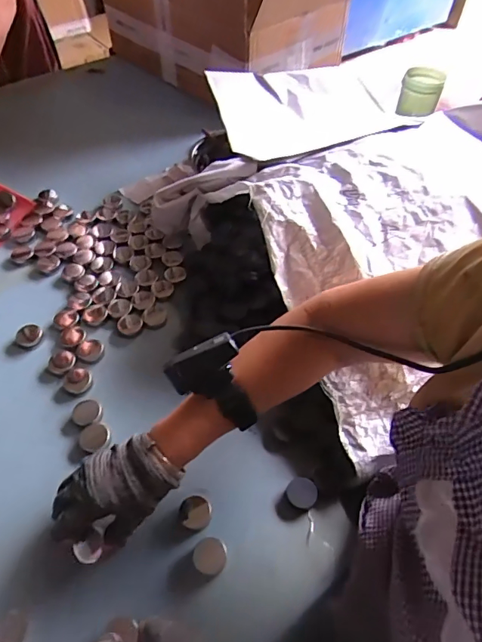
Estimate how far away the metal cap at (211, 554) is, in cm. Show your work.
Opposite edges: (210, 537), (210, 577)
Physical size ~ 4.1 cm
Size in pixels = 577 - 537 = 40 px
Focal length ~ 460 px
Depth = focal length * physical size / size in pixels = 460 * 4.1 / 40 = 47.1 cm
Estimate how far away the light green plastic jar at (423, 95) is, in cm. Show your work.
Opposite edges: (426, 66), (415, 117)
Physical size ~ 10.7 cm
Size in pixels = sqrt((426 - 415)**2 + (117 - 66)**2) = 52 px
Depth = focal length * physical size / size in pixels = 460 * 10.7 / 52 = 94.7 cm
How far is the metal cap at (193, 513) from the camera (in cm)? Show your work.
Opposite edges: (196, 494), (196, 531)
Physical size ~ 4.0 cm
Size in pixels = 531 - 494 = 37 px
Depth = focal length * physical size / size in pixels = 460 * 4.0 / 37 = 49.7 cm
